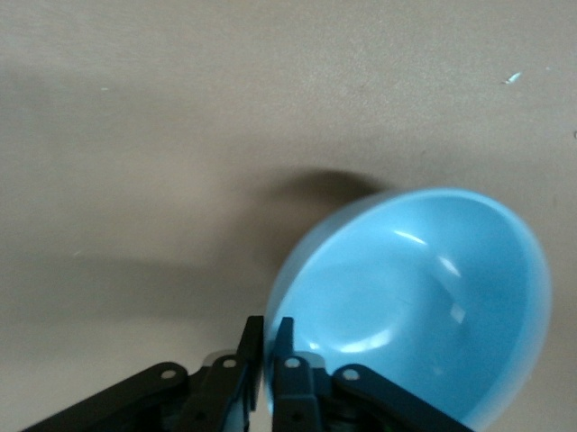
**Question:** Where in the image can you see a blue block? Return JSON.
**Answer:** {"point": null}

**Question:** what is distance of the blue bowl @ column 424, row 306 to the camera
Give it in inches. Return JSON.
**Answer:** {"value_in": 7.4}

